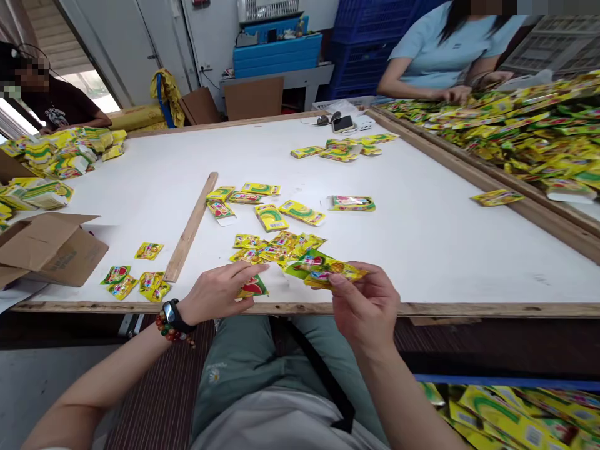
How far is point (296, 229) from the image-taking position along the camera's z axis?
51.6 cm

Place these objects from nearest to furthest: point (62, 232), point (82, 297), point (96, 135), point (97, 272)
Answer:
1. point (62, 232)
2. point (82, 297)
3. point (97, 272)
4. point (96, 135)

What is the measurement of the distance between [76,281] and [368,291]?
1.810 ft

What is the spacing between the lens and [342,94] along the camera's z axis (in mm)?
2364

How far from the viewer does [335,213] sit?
57.9 centimetres

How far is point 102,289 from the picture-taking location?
1.016 feet

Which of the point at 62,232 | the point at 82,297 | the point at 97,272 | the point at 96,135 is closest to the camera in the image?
the point at 62,232

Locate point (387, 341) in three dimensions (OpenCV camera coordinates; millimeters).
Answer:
(83, 160, 253)

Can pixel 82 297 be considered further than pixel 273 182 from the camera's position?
No

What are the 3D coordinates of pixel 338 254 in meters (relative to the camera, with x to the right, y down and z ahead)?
(0.077, 0.086, 0.498)

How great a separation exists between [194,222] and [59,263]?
31.2 centimetres

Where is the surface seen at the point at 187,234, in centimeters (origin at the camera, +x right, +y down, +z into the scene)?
(-27.2, 3.2, 43.4)

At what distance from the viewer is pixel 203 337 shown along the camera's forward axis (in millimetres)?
372

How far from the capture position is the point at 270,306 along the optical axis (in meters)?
0.356

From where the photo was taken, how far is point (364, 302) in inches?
9.78

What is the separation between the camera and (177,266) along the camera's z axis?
0.367m

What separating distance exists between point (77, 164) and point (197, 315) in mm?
964

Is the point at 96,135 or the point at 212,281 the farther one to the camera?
the point at 96,135

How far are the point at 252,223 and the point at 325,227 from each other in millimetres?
178

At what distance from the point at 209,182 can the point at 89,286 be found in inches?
19.98

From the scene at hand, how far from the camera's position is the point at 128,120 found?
4.654 ft

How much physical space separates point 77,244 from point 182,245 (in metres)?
0.230

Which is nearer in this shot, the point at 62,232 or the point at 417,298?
the point at 62,232
